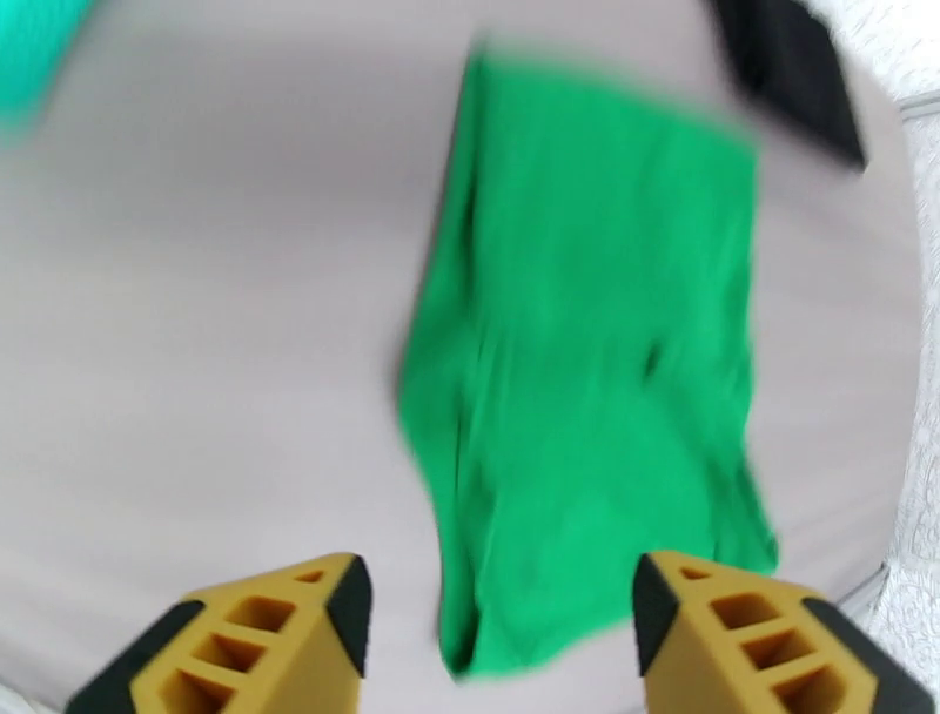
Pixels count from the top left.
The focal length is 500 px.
Prompt: What's the depth of the cloth located at (x=576, y=395) in this frame?
Response: 265 millimeters.

Prompt: what's the side-to-side gap from the fingers to the cloth located at (x=576, y=395)
Response: Right: 48 millimeters.

